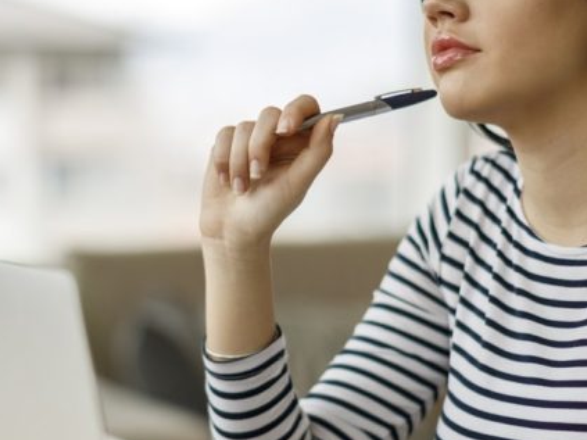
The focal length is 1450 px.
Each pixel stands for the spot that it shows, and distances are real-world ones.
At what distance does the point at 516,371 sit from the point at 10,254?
2.70 metres

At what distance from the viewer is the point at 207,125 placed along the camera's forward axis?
407 cm

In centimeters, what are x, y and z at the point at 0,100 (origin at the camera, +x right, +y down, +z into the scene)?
(-78, -32, 381)

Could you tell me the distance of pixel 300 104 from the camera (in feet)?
4.03

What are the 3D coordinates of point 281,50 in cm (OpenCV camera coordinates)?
(-4, -48, 412)

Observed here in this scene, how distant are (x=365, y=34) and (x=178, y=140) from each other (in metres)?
0.67

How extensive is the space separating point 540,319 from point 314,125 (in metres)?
0.25

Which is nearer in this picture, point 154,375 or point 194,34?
point 154,375

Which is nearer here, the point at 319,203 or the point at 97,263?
the point at 97,263

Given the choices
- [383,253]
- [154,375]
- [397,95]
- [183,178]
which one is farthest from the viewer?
[183,178]

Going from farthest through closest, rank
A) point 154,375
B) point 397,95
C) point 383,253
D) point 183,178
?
point 183,178 > point 383,253 > point 154,375 > point 397,95

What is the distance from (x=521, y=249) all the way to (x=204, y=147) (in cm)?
285

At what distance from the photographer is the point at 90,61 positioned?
12.8 feet

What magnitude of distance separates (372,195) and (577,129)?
3.11 m

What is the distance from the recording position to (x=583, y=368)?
1178mm

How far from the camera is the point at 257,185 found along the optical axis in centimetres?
123

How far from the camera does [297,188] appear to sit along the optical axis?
1205 mm

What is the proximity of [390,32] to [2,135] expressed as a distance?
1.22 metres

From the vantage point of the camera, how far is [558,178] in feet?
4.18

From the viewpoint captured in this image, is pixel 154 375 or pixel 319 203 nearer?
pixel 154 375

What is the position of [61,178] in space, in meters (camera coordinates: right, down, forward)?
(-0.63, -0.11, 3.88)

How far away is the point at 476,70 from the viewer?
1220 mm

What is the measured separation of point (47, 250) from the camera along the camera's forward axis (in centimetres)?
382
